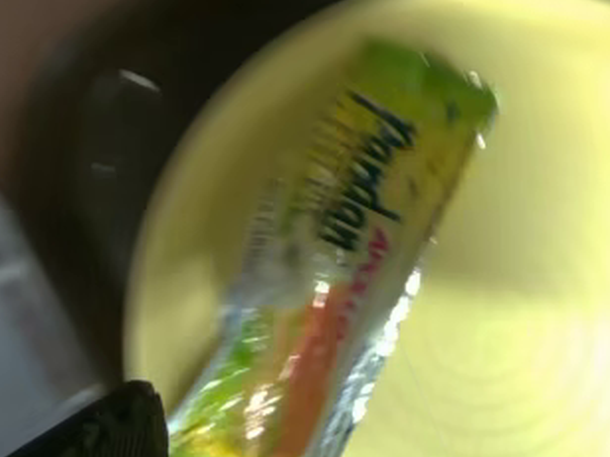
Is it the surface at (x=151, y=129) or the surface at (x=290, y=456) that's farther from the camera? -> the surface at (x=151, y=129)
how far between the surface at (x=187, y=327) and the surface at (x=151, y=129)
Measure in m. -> approximately 0.063 m
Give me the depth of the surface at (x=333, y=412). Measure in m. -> approximately 0.176 m
